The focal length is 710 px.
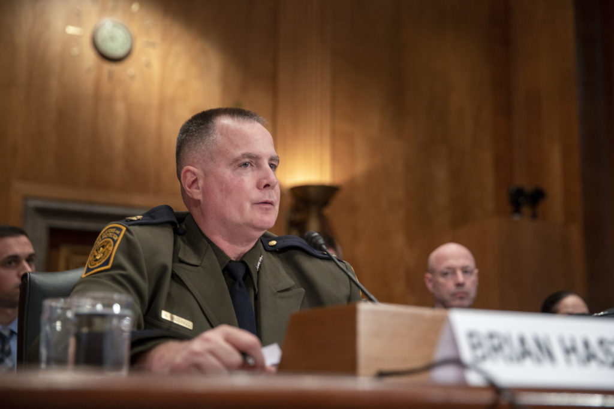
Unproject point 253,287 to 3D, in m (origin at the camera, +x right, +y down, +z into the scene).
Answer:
(-0.14, 0.21, 1.82)

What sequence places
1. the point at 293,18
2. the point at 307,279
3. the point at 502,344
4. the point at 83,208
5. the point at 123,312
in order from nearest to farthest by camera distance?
the point at 502,344 → the point at 123,312 → the point at 307,279 → the point at 83,208 → the point at 293,18

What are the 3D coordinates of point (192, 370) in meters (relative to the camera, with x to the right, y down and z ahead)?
(-0.17, 0.25, 1.06)

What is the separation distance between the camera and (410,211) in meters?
6.17

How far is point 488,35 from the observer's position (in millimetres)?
6746

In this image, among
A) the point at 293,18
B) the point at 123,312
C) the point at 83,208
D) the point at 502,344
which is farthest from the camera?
the point at 293,18

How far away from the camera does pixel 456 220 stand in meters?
6.28

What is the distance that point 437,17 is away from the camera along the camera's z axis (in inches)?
260

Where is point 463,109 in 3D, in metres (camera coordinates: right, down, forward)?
(1.42, -0.87, 6.48)

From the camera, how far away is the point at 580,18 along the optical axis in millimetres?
6410

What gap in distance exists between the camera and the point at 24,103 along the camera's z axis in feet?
16.3

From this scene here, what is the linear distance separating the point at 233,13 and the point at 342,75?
3.49 ft

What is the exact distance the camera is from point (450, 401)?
674mm

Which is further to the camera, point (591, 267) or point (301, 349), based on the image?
point (591, 267)

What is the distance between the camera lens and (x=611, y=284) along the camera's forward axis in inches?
237

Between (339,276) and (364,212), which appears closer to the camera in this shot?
(339,276)

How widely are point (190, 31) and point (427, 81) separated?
7.13ft

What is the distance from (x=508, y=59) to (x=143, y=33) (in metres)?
3.44

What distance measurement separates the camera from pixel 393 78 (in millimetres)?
6363

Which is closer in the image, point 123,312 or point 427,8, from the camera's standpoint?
point 123,312

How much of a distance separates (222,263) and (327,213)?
159 inches

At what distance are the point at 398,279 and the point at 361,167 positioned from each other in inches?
39.5

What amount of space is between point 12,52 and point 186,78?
1.26 meters
